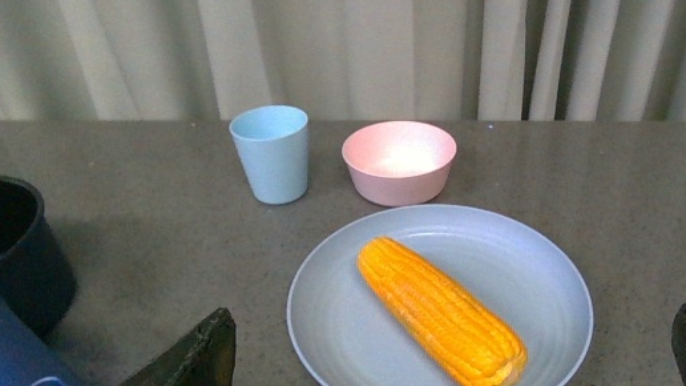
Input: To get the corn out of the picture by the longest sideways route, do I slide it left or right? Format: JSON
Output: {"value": "left"}
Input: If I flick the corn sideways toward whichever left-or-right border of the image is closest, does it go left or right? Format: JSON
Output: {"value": "right"}
